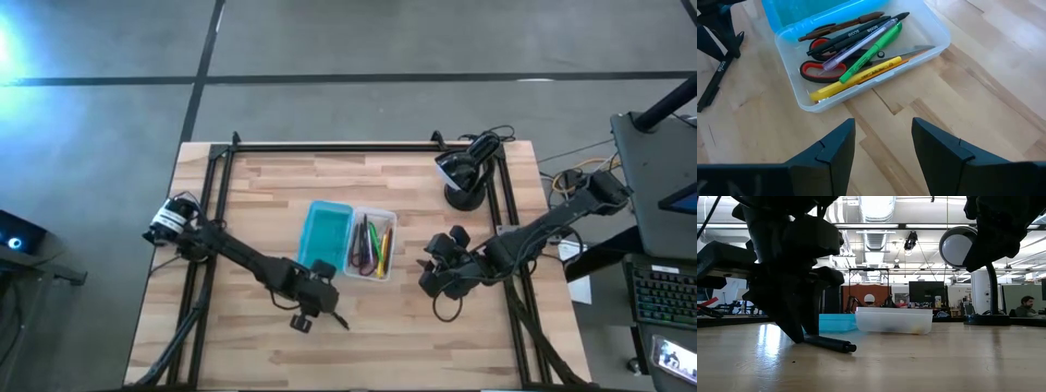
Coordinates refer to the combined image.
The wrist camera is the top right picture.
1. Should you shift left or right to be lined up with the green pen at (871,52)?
For the green pen at (871,52), it's left.
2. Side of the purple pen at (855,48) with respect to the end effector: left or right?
Left, judging by the image.
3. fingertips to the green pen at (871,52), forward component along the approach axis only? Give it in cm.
That'd be 15.9 cm.
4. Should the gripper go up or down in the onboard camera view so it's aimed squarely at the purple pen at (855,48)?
In the picture, up.
